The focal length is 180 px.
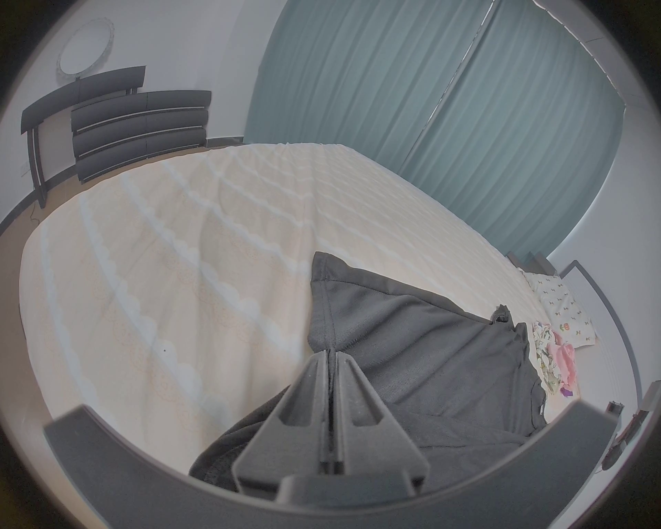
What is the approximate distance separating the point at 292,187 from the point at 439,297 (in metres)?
0.342

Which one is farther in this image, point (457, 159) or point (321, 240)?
point (457, 159)

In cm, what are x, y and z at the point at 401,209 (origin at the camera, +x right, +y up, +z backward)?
(22.7, 17.0, -51.9)

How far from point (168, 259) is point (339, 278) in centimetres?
18.8

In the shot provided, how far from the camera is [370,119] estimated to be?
1131mm

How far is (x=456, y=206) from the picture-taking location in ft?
3.936

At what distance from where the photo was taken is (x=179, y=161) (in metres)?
0.242

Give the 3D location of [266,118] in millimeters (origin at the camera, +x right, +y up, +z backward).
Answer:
(-634, 1483, -1448)

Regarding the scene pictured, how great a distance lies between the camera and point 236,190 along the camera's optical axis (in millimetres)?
271

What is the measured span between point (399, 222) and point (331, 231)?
0.235 meters

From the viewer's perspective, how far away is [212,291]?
5.75 inches

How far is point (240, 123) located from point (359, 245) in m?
2.270

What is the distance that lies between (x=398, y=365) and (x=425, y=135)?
1502mm

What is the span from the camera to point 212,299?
0.141m

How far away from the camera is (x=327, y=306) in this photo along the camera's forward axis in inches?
6.82

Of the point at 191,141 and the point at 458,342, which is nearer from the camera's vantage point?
the point at 458,342

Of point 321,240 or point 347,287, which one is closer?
point 347,287

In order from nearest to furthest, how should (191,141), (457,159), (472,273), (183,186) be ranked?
(183,186) → (472,273) → (457,159) → (191,141)

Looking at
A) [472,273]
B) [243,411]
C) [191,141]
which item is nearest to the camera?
[243,411]

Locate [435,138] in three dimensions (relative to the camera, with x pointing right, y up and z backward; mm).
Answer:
(774, 915, -1011)

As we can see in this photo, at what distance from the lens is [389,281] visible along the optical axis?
23.5 centimetres

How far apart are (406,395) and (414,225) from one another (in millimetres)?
441

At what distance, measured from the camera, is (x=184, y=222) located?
0.603ft
